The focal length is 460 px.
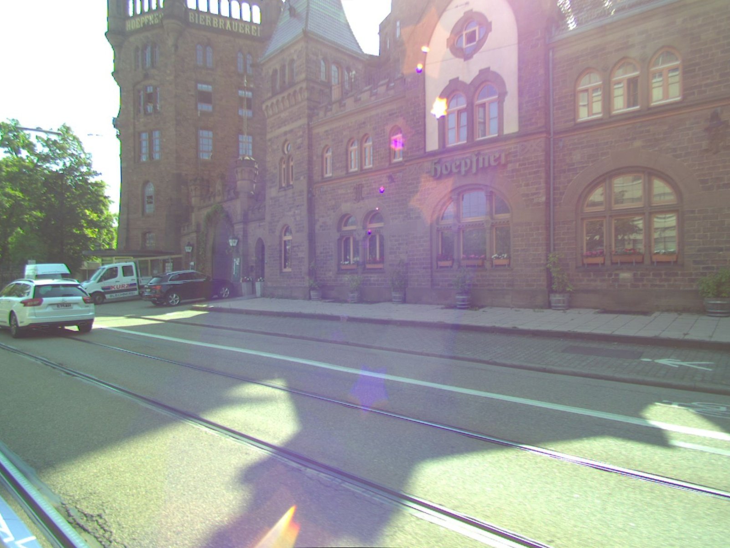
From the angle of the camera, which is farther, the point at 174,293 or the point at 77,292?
the point at 174,293

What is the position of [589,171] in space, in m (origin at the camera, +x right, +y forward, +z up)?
(6.49, 13.38, 2.88)

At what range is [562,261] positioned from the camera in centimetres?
1385

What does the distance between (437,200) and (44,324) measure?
12.1 meters

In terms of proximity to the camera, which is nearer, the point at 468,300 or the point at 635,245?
the point at 635,245

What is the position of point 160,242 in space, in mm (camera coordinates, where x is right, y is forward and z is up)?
(-15168, 33244, 2234)

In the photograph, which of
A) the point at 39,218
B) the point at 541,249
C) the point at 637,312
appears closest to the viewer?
the point at 637,312

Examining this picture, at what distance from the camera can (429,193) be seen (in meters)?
16.3

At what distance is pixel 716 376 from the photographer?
679 centimetres

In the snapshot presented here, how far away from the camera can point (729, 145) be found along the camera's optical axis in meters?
11.4

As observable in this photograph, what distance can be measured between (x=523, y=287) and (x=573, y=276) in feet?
4.66

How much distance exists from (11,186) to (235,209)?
40454 mm

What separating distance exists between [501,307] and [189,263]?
73.9 ft

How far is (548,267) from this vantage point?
13.8m

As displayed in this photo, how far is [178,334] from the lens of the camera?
1215cm

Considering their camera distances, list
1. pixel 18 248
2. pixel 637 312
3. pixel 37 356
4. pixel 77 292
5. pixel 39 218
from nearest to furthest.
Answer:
pixel 37 356 < pixel 77 292 < pixel 637 312 < pixel 18 248 < pixel 39 218

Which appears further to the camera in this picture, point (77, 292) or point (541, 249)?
point (541, 249)

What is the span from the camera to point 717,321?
1046 centimetres

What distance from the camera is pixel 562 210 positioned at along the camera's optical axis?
13.8 metres

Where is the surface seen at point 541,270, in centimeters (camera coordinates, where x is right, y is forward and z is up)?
(528, 1381, 10)

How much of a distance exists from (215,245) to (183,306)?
42.2 feet

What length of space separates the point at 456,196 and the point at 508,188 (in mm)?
1868

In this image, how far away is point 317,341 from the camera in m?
11.1
